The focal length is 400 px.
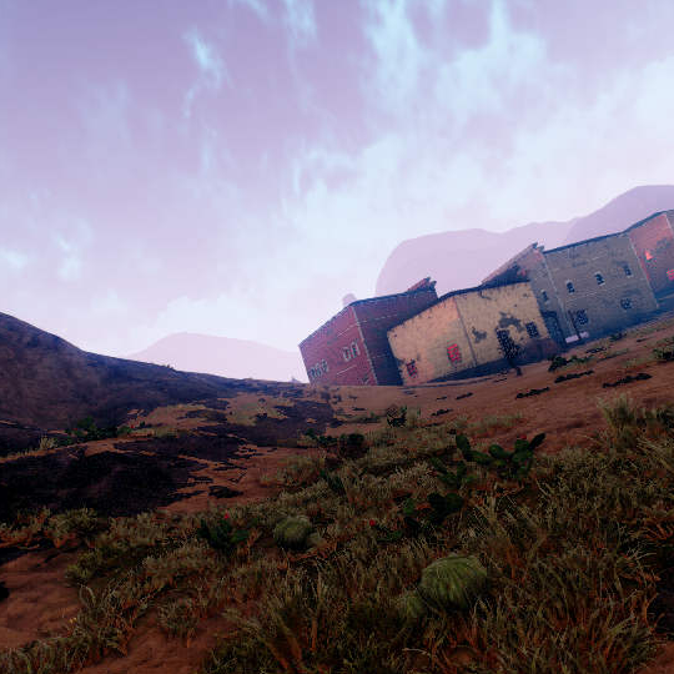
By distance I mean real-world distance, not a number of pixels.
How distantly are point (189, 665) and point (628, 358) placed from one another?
41.0 ft

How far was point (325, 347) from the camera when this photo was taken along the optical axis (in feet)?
162

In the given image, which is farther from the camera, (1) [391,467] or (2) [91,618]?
(1) [391,467]

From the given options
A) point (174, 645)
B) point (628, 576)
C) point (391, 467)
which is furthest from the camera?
point (391, 467)

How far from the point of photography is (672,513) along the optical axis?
1.98 meters

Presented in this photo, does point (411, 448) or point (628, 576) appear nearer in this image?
point (628, 576)

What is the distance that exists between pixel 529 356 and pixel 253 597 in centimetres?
3395

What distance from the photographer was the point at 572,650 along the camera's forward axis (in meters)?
1.28

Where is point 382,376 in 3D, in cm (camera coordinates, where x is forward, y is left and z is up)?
(4157, -477, -427)

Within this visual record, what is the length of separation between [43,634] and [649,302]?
199 ft

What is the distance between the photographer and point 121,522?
449 centimetres

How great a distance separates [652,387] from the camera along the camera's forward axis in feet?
18.8

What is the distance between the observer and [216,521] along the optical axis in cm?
414

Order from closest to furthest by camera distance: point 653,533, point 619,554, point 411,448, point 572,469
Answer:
1. point 619,554
2. point 653,533
3. point 572,469
4. point 411,448

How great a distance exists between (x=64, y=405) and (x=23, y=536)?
13703 mm

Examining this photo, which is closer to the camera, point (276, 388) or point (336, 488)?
point (336, 488)

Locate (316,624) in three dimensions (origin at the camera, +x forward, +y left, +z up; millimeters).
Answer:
(1797, 96, -1353)

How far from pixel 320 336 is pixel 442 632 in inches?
1913

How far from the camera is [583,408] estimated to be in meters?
5.83

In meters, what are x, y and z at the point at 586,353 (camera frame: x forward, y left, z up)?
(19.21, -12.00, -0.89)

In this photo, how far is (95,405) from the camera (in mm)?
16489

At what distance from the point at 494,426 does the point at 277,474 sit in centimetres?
374

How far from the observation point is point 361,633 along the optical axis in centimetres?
165
